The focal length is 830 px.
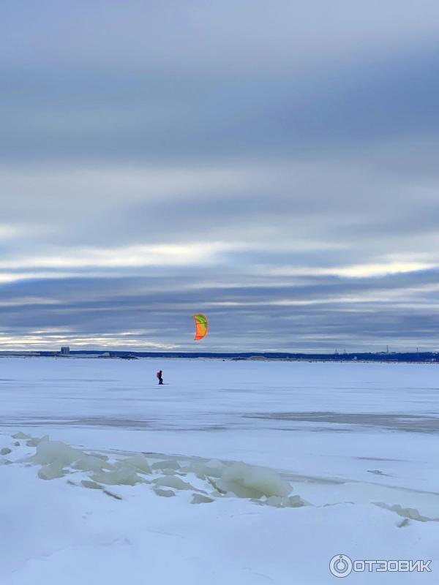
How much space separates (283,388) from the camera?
53719mm

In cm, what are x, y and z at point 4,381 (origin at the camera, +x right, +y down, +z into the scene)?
(-1593, 660, 6181)

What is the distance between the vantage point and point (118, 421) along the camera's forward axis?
25.1 metres

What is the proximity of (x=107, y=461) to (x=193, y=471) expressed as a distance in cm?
188

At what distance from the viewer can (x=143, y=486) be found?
1176cm

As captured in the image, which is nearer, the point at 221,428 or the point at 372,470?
the point at 372,470

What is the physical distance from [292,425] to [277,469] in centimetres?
929

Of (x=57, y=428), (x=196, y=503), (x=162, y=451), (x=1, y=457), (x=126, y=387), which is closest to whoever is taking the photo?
(x=196, y=503)

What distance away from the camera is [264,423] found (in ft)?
82.3

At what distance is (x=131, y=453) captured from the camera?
682 inches

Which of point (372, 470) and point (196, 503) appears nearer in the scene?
point (196, 503)

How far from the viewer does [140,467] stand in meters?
13.5

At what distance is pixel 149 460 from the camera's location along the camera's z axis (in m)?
16.1

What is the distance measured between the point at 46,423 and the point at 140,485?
513 inches

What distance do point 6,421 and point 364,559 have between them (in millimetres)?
17789

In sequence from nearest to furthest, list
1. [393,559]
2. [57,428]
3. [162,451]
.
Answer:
1. [393,559]
2. [162,451]
3. [57,428]

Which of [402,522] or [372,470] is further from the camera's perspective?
[372,470]

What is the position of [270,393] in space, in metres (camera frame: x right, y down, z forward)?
(2.79, 5.55, 45.62)

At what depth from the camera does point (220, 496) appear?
1134cm

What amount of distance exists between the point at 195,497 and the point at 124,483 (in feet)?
4.56

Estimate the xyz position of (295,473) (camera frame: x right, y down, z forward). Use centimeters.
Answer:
(136, 322, 1480)

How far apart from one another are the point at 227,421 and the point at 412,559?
676 inches

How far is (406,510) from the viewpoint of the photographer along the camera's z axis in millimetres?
10172
